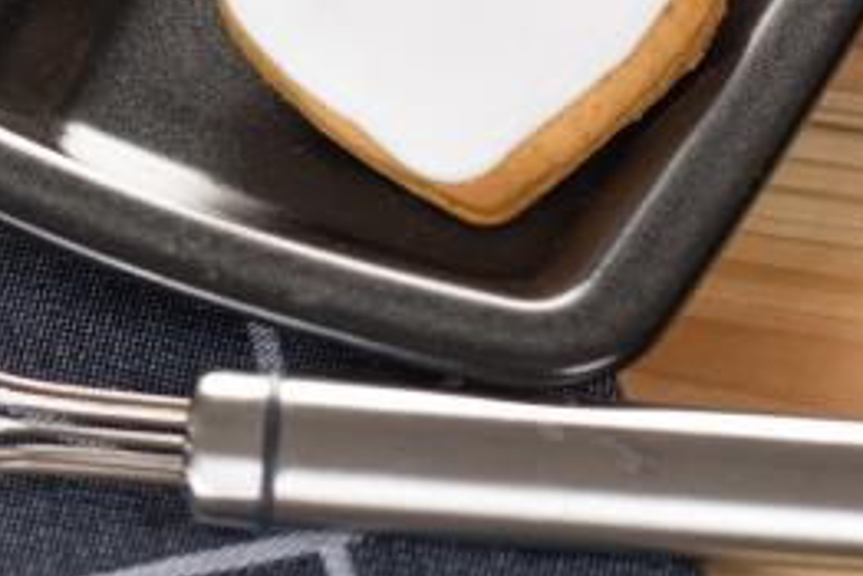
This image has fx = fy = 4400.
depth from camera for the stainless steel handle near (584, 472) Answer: 53.0 cm
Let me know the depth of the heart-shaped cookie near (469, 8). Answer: 57.0 cm
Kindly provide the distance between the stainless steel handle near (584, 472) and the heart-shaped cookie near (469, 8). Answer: 6.9 cm
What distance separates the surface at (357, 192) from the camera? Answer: 57.7 cm
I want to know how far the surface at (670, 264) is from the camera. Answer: 54.5 cm
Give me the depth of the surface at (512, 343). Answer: 54.3 cm
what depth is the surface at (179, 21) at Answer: 59.7 cm
